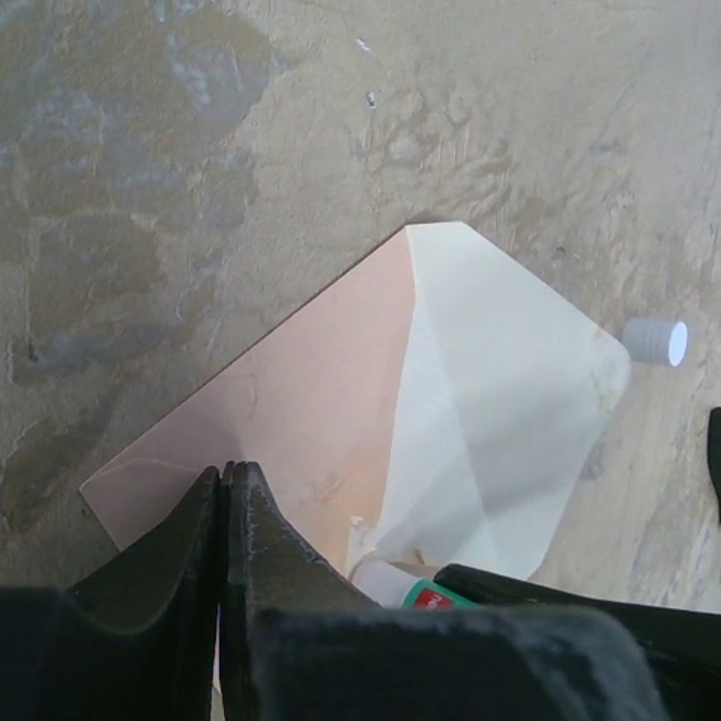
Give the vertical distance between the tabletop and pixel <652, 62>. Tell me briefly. It's 0.0 centimeters up.
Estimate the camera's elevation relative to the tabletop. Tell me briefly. The camera is at 12.0 centimeters.
